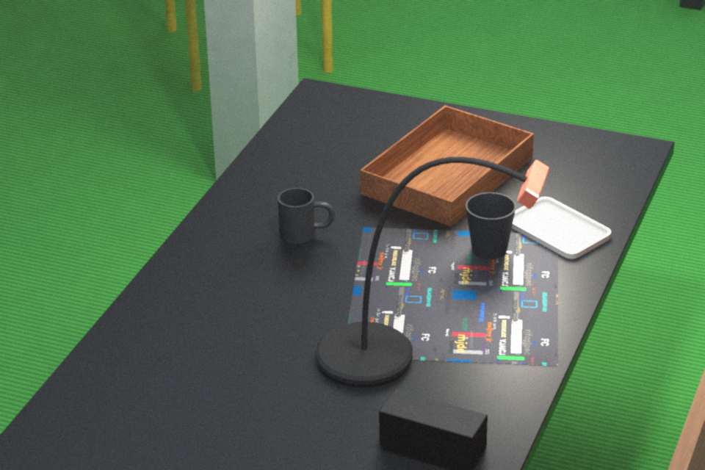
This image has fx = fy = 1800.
the cup at (490, 224) camera depth:
3.15 metres
less depth (the spot at pixel (357, 369) vs the bin at (450, 181)):
The spot at pixel (357, 369)
the spot at pixel (486, 462) observed depth:
2.74 metres
the tray at (560, 228) depth (from camera):
3.28 metres
additional distance the spot at pixel (643, 225) beyond the spot at pixel (411, 435):
1.67 metres
depth of the mug at (299, 215):
3.22 metres
sensor-to-spot at pixel (468, 98) distance:
4.96 metres
